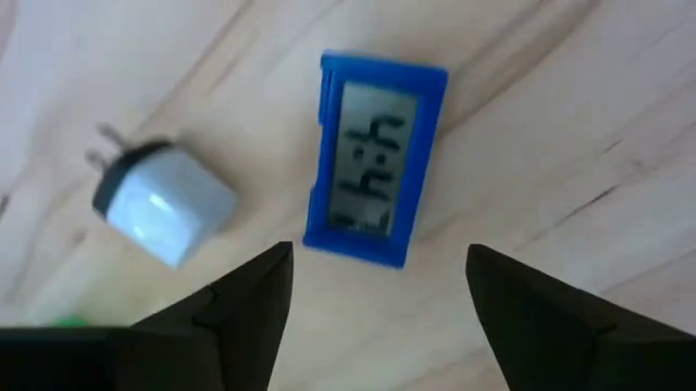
To point straight at the blue clock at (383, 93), the robot's hand shifts in its camera picture up.
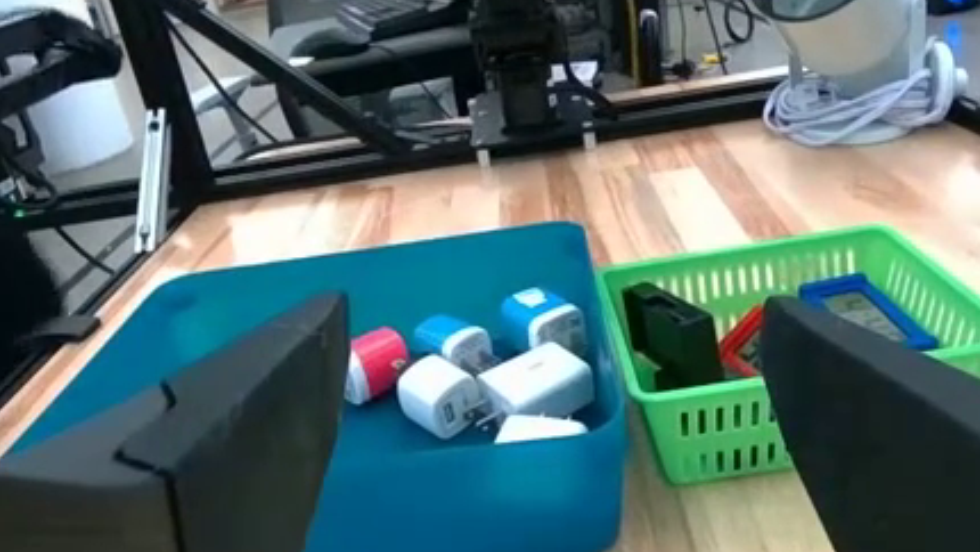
To point straight at the white adapter at (541, 384), the robot's hand shifts in its camera picture down.
